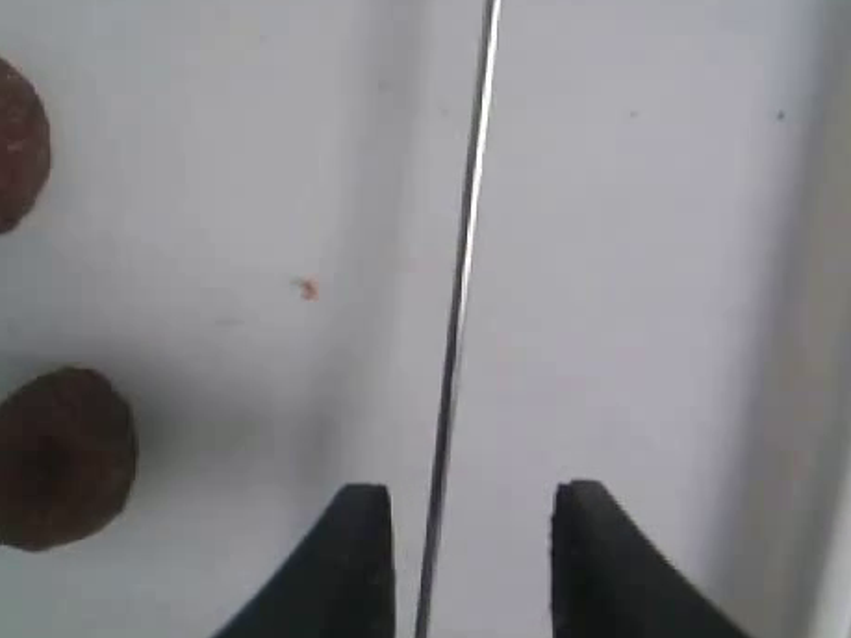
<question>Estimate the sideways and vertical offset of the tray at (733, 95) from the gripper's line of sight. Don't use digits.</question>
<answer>four centimetres to the right, five centimetres up</answer>
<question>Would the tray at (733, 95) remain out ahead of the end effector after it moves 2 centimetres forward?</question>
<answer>yes</answer>
